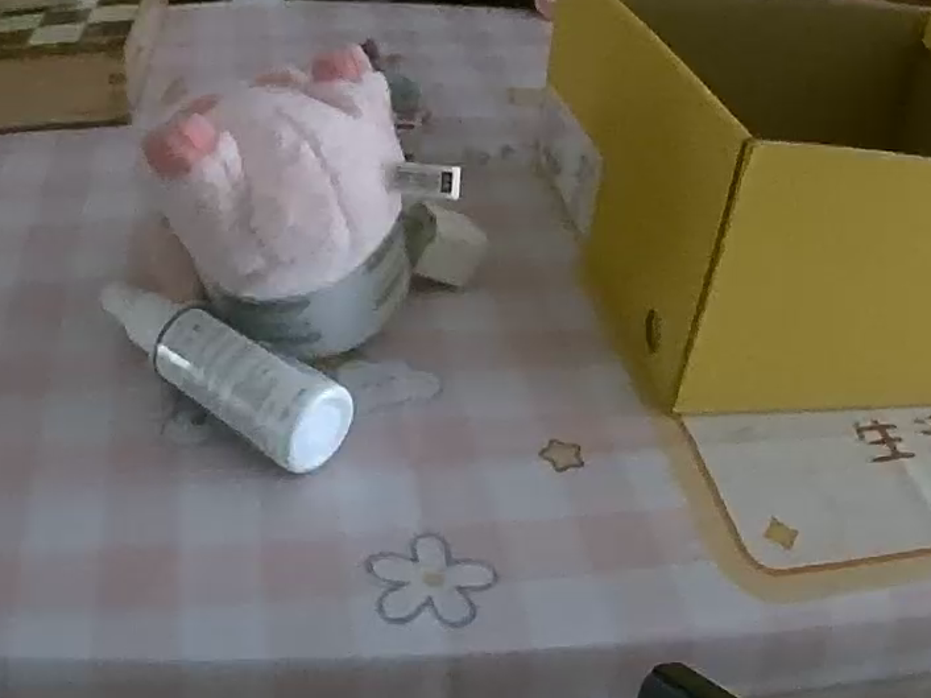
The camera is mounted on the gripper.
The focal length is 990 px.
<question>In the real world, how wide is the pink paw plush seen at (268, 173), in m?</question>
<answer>Around 0.068 meters</answer>
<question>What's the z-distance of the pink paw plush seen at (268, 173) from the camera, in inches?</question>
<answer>Around 11.5 inches</answer>
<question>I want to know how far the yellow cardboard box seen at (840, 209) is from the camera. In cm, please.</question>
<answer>Around 30.7 centimeters</answer>
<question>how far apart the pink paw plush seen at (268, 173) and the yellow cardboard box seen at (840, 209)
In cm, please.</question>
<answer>Around 19.9 centimeters</answer>
